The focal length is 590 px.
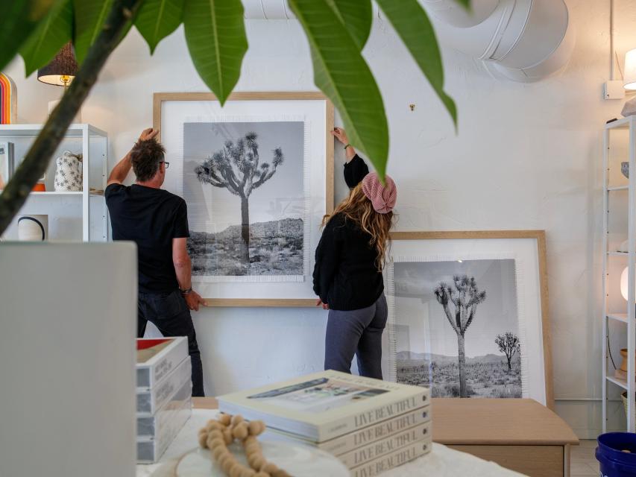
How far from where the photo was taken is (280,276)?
3570 millimetres

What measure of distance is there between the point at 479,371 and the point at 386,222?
111cm

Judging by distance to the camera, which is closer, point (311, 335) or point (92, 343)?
point (92, 343)

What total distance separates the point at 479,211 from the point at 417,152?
0.52 m

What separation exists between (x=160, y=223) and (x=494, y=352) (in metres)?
2.07

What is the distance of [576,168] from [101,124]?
291cm

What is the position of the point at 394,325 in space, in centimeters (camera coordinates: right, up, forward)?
(45, -52, 351)

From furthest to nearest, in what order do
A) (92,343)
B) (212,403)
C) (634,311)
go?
1. (634,311)
2. (212,403)
3. (92,343)

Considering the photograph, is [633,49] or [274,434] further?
[633,49]

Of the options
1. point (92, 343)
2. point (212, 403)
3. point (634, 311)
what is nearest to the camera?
point (92, 343)

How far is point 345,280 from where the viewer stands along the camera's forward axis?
315 cm

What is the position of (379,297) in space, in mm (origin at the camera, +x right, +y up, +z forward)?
(345, -326, 3302)

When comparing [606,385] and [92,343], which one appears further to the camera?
[606,385]

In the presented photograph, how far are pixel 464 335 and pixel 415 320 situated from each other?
11.7 inches

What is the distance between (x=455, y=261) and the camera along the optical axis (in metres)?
3.56

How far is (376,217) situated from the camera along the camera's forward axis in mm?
3116

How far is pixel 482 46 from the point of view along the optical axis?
3045mm

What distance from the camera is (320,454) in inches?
24.7

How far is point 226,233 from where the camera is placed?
11.8 feet

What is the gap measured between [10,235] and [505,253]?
3064 millimetres

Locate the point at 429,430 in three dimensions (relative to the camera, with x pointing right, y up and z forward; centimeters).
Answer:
(17, -29, 89)

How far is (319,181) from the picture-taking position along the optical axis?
3.56 m

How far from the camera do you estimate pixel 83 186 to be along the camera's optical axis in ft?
10.7
